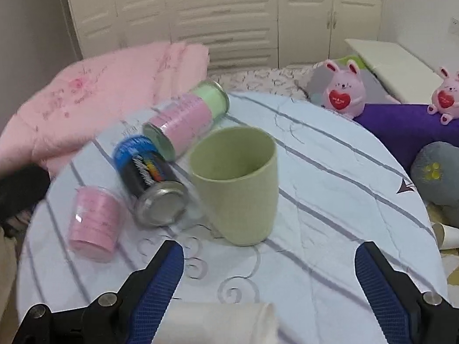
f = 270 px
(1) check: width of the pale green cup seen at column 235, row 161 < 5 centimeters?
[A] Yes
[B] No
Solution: B
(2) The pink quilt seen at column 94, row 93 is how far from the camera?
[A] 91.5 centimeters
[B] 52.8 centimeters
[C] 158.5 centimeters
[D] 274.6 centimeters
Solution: A
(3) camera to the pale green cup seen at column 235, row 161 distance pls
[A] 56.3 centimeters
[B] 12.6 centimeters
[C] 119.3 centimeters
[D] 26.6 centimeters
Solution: D
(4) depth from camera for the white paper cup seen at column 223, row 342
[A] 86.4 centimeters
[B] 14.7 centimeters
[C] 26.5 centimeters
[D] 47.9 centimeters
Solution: B
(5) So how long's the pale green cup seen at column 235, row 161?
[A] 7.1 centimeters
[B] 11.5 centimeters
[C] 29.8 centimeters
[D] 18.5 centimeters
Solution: B
